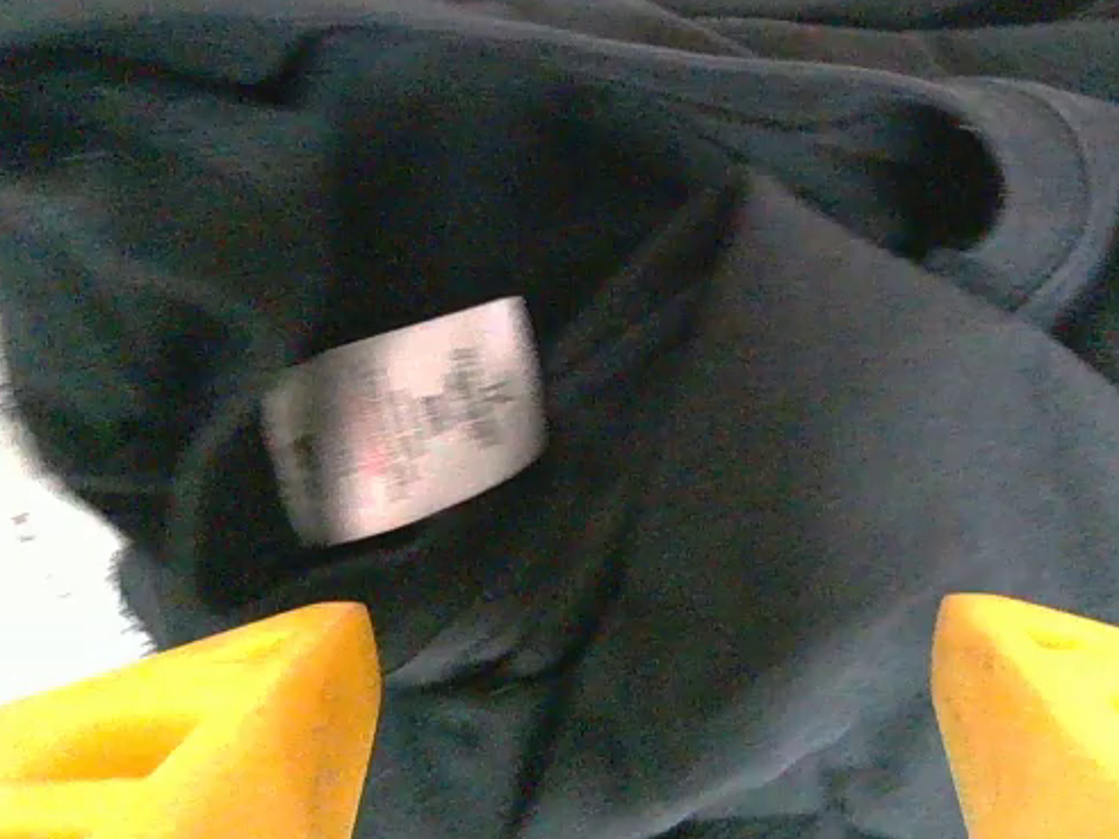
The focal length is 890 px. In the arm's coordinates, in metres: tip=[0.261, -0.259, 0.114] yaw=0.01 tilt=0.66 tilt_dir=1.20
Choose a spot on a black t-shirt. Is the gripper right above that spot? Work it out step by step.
Black t-shirt: at (917, 147)
Spot straight below the gripper: (575, 583)
Offset right in the image: about 0.055 m
Offset up in the image: about 0.068 m
Image right, in the arm's axes = (cos(yaw), sin(yaw)) = (cos(0.01), sin(0.01)) = (1.000, 0.010)
Image up, in the arm's axes = (-sin(yaw), cos(yaw)) = (-0.010, 1.000)
Move = offset right * image right + offset up * image up = 0.055 * (1.000, 0.010) + 0.068 * (-0.010, 1.000) = (0.054, 0.069) m
Goal = tip + move = (0.261, -0.259) + (0.054, 0.069) = (0.315, -0.190) m
Distance to move = sqrt(0.054^2 + 0.069^2) = 0.088 m
Lined up (within 0.02 m)? 0.088 >= 0.02, so no
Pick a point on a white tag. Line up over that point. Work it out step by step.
White tag: at (399, 425)
Spot straight below the gripper: (575, 583)
Offset right in the image: about -0.027 m
Offset up in the image: about 0.024 m
Image right, in the arm's axes = (cos(yaw), sin(yaw)) = (cos(0.01), sin(0.01)) = (1.000, 0.010)
Image up, in the arm's axes = (-sin(yaw), cos(yaw)) = (-0.010, 1.000)
Move = offset right * image right + offset up * image up = -0.027 * (1.000, 0.010) + 0.024 * (-0.010, 1.000) = (-0.027, 0.024) m
Goal = tip + move = (0.261, -0.259) + (-0.027, 0.024) = (0.234, -0.235) m
Distance to move = sqrt((-0.027)^2 + 0.024^2) = 0.036 m
Lined up before moving (within 0.02 m)? 0.036 >= 0.02, so no
